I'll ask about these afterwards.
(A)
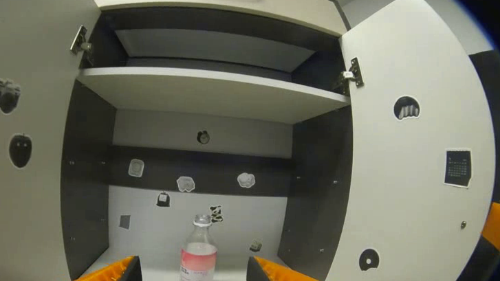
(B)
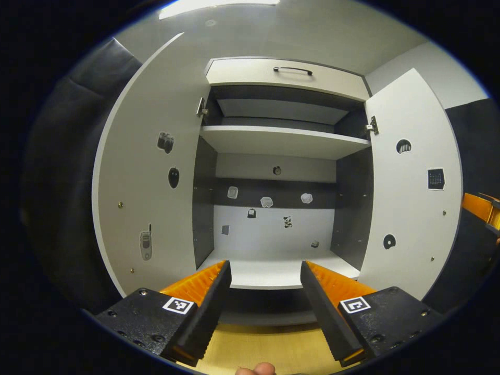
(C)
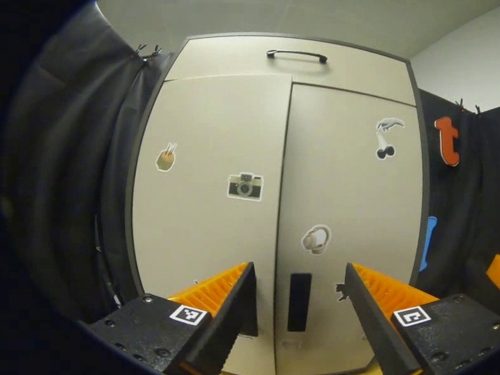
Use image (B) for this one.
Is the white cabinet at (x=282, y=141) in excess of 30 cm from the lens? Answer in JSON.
{"answer": true}
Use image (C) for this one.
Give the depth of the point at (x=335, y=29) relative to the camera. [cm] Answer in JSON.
{"answer_cm": 103.6}
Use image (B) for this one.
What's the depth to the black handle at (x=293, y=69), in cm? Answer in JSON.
{"answer_cm": 36.5}
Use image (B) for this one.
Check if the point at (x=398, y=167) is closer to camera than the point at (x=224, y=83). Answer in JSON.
{"answer": true}
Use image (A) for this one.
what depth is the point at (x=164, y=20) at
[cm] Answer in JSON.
{"answer_cm": 35.5}
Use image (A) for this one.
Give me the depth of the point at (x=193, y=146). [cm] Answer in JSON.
{"answer_cm": 53.5}
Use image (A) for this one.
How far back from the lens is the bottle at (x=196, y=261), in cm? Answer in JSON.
{"answer_cm": 27.8}
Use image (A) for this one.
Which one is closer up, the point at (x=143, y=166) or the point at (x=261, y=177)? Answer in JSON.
{"answer": "point at (x=143, y=166)"}
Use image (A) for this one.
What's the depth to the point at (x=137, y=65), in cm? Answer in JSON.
{"answer_cm": 52.2}
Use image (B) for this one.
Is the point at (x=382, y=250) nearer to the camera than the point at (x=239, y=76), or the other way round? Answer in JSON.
{"answer": "point at (x=382, y=250)"}
